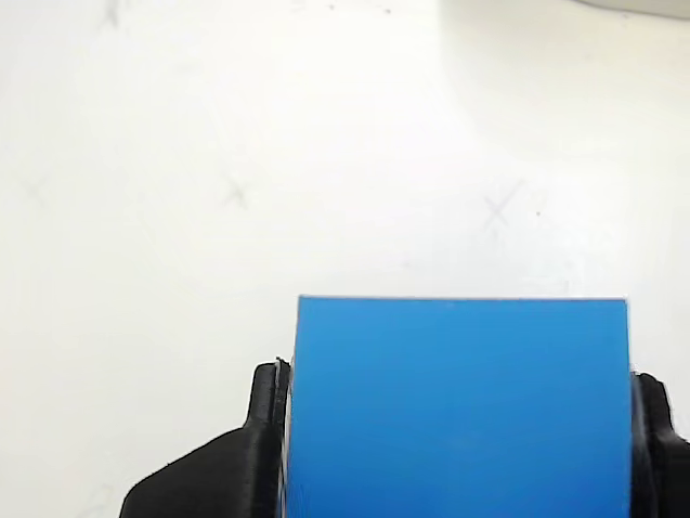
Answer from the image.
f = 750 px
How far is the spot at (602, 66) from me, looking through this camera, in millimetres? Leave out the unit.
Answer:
296
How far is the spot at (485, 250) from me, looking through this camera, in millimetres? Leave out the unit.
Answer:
270
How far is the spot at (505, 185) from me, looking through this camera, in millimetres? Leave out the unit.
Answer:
279
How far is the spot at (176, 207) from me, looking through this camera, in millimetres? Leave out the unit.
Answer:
287
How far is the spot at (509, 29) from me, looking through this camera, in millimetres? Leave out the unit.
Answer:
306
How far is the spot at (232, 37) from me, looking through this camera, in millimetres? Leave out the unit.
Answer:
316
